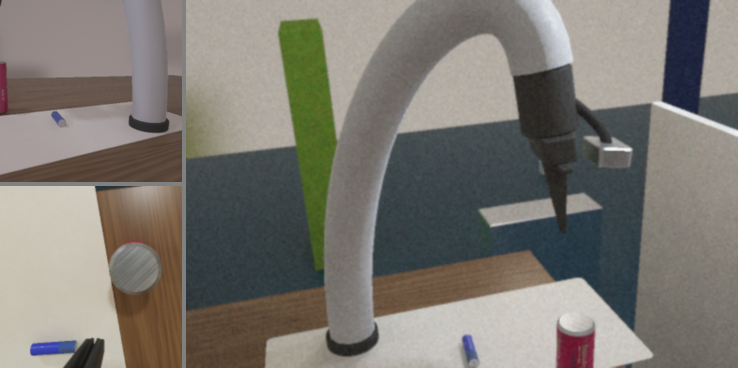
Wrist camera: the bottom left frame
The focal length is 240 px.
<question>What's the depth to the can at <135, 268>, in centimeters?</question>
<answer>22.7 cm.</answer>
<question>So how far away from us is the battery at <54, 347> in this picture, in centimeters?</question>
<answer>38.3 cm.</answer>
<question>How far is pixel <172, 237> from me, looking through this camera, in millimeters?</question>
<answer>341 mm.</answer>
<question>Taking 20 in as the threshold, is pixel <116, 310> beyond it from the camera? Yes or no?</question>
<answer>No.</answer>
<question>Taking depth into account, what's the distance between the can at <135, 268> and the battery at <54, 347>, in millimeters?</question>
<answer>214 mm.</answer>
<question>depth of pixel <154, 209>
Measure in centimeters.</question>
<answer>34.0 cm.</answer>
